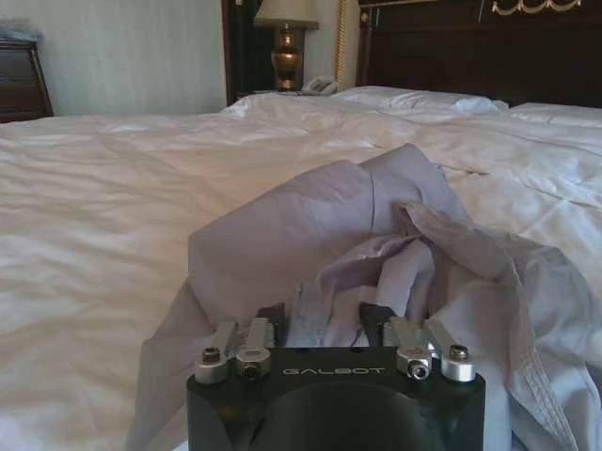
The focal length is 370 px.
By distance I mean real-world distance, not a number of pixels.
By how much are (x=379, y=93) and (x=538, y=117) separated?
82.1 cm

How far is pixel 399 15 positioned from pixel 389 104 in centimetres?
64.1

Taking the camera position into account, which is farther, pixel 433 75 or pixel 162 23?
pixel 162 23

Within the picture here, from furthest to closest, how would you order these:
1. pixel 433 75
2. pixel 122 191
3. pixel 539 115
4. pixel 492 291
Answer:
pixel 433 75, pixel 539 115, pixel 122 191, pixel 492 291

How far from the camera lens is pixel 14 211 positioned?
0.552 m

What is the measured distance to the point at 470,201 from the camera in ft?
2.198

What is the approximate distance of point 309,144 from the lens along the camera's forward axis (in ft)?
3.287

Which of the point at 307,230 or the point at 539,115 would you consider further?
the point at 539,115

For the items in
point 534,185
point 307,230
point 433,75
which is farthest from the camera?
point 433,75

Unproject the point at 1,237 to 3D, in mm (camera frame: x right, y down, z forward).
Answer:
(-380, 9, 463)

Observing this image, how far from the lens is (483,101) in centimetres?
171.0

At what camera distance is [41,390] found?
0.279 meters

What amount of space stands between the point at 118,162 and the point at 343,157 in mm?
510

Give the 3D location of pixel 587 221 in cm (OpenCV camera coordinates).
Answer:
(46.3, -1.5, 59.7)

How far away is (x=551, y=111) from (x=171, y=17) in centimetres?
310.2

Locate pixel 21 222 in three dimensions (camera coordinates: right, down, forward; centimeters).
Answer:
(-39.1, -1.1, 51.0)

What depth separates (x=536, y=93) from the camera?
162.8 centimetres

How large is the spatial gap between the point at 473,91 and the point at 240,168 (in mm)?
1534

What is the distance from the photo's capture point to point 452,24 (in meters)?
1.816

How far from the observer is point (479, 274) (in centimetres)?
26.1

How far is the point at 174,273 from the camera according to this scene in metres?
0.433

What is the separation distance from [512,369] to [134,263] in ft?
1.325
